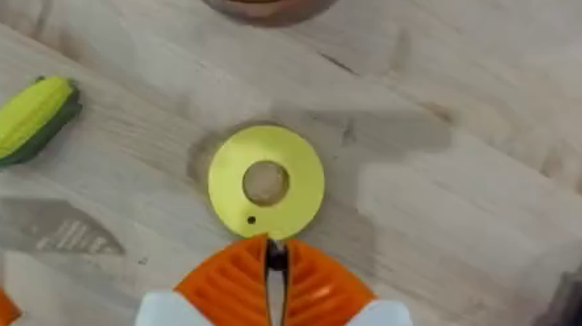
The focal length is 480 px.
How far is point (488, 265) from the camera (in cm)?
39.1
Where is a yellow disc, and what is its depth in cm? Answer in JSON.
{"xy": [265, 183], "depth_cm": 37.4}
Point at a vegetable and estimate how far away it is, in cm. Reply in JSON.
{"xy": [26, 119], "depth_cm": 33.7}
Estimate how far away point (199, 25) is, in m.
0.36
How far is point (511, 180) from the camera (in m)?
0.38
